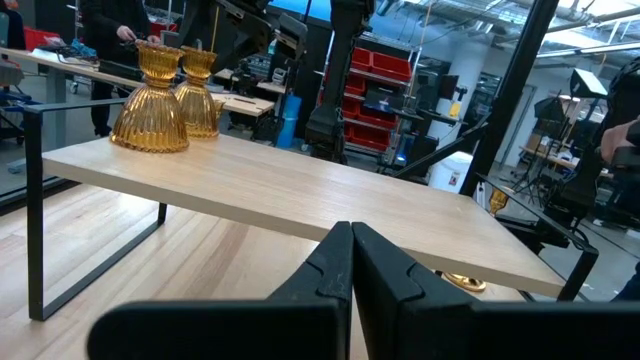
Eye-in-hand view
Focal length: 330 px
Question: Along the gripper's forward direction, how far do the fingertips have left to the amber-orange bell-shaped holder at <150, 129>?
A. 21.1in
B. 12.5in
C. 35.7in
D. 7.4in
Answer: D. 7.4in

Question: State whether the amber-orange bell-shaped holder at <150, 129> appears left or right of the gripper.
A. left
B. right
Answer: A. left

